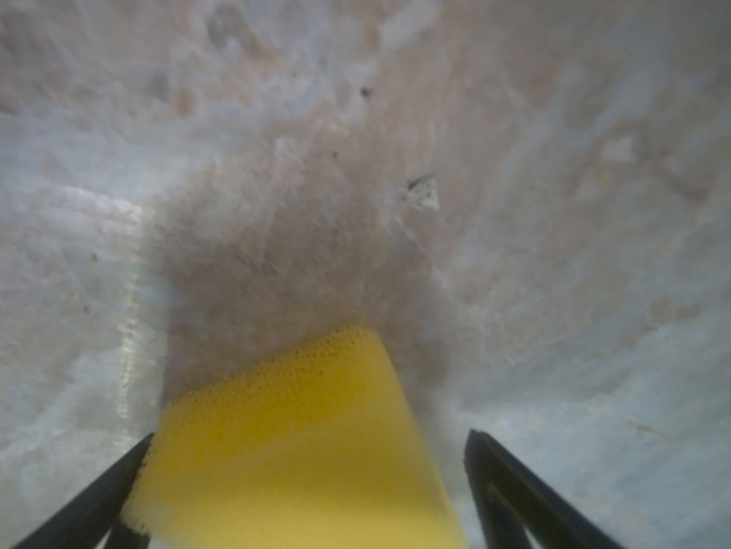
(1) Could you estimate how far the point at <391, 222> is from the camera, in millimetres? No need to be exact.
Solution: 72
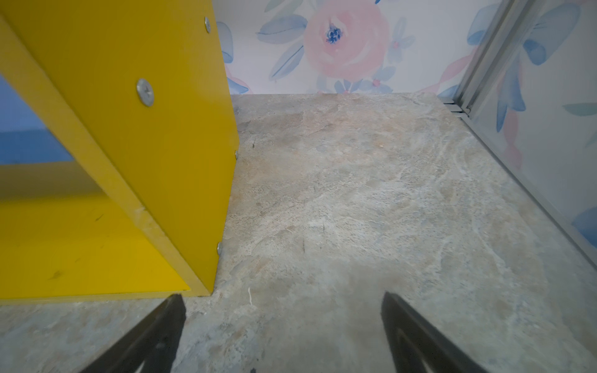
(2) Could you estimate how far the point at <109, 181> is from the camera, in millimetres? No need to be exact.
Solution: 80
